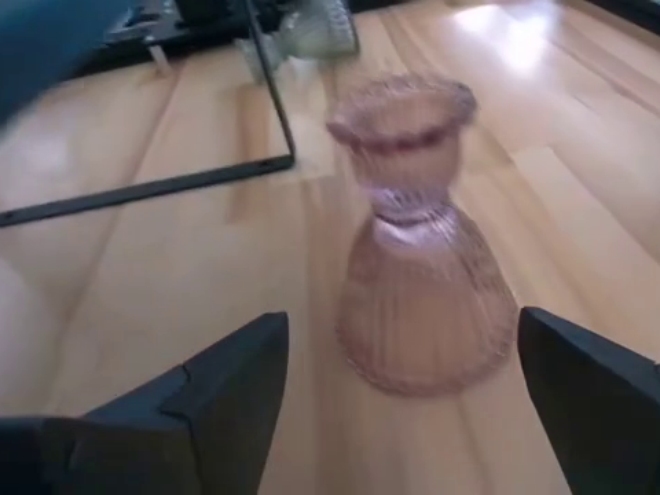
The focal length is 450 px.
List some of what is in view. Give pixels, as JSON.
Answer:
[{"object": "pink ribbed glass holder", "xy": [411, 255]}]

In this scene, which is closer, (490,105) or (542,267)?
(542,267)

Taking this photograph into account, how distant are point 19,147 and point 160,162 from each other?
163 mm

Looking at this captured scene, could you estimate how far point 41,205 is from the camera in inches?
12.28

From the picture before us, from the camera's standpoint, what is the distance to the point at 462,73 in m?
0.33

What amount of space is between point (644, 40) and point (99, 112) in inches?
17.97

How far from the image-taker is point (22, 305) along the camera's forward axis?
0.24 m

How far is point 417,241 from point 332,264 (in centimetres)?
8.3

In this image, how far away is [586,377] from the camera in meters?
0.08

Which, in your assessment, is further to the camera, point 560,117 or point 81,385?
point 560,117

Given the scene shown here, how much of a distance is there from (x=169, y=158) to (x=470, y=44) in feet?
0.86

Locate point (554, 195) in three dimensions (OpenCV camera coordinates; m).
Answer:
(0.112, -0.026, 0.213)

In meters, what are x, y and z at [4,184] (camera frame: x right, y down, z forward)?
(-0.239, -0.046, 0.349)

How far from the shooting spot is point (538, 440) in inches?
5.25

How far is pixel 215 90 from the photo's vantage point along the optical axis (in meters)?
0.41

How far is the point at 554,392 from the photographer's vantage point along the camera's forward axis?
0.09 metres

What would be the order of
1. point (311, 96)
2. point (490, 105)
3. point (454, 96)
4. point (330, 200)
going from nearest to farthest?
point (454, 96), point (330, 200), point (490, 105), point (311, 96)

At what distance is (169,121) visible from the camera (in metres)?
0.38
